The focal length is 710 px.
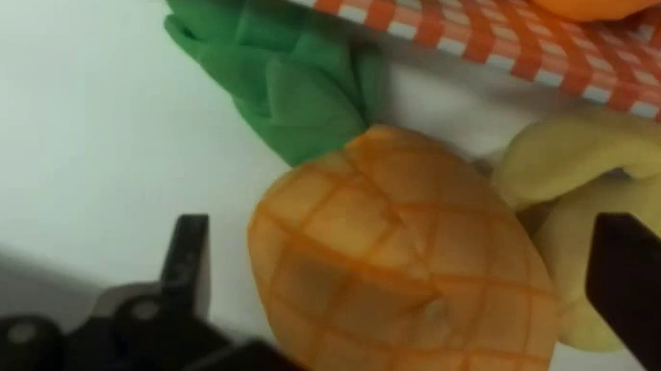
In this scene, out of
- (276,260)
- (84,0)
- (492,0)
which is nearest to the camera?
(492,0)

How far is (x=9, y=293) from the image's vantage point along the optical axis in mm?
262

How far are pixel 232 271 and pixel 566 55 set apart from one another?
0.509ft

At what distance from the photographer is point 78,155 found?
24.6cm

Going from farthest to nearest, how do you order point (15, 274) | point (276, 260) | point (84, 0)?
point (15, 274), point (84, 0), point (276, 260)

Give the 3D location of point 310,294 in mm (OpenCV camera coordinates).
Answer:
(-6, 29, 192)

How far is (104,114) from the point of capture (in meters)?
0.242

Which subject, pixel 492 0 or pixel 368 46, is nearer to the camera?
pixel 492 0

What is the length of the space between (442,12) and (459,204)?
0.223 feet

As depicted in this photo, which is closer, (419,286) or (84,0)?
(419,286)

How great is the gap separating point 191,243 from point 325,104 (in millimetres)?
88

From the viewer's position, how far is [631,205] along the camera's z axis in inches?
8.21

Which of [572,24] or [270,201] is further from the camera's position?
[270,201]

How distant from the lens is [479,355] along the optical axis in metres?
0.190

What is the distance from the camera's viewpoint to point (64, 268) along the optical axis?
0.260 meters

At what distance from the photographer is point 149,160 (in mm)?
248

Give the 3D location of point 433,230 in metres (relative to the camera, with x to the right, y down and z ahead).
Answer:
(0.027, 0.012, 0.190)

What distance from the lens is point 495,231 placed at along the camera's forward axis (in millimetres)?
202

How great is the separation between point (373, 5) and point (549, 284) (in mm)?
116

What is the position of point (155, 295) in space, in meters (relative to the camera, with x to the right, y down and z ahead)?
(-0.030, 0.019, 0.120)

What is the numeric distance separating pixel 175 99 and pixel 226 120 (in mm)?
19

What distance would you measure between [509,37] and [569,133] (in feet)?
0.239

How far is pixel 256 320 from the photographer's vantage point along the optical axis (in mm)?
273
